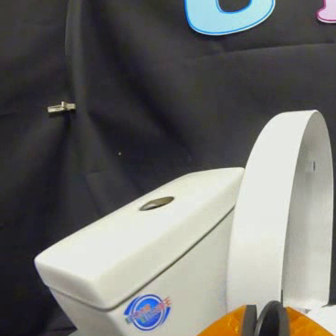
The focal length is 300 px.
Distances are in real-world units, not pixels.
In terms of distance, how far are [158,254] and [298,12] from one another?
75.1 centimetres

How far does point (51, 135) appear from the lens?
0.926 metres

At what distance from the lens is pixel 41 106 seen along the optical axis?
0.898 metres

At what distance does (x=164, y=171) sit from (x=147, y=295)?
0.699 m

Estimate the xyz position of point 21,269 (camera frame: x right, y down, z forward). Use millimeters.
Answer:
(-507, 344, 843)

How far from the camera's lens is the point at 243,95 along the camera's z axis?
74.0 cm

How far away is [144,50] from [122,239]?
0.756 metres

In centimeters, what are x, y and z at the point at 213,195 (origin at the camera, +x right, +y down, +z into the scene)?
(5.1, 3.6, 33.6)

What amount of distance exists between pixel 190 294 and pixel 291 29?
2.386 ft

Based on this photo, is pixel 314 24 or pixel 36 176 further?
pixel 36 176

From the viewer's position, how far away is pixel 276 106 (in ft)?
2.313

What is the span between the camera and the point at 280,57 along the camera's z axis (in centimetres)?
67.3

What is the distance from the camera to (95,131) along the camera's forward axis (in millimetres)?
978

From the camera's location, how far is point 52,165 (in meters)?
0.927

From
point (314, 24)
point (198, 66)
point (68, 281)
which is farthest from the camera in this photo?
point (198, 66)

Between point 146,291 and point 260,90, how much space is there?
645 mm

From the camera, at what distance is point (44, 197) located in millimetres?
905

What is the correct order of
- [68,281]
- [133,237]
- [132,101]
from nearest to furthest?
[68,281]
[133,237]
[132,101]

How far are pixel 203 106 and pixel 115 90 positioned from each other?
309 mm

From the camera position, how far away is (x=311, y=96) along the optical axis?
65.7 cm

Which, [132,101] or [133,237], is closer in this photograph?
[133,237]

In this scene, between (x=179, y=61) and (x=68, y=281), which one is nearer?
(x=68, y=281)

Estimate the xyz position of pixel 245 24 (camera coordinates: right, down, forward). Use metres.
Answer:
(0.172, -0.448, 0.706)
